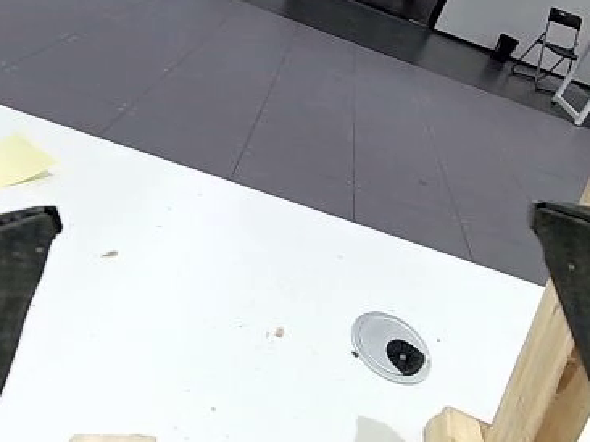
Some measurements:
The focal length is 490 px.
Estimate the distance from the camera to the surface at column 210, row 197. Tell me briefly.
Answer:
Roughly 42.2 cm.
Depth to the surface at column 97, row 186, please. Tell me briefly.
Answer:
Somewhere near 39.1 cm.
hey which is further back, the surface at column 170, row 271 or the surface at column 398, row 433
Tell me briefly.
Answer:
the surface at column 170, row 271
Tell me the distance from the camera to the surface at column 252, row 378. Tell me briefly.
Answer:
Around 29.5 cm.
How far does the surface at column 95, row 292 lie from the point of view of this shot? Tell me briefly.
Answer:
The surface at column 95, row 292 sits about 31.3 cm away.
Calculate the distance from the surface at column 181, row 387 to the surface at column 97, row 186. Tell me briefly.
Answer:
Around 18.8 cm.
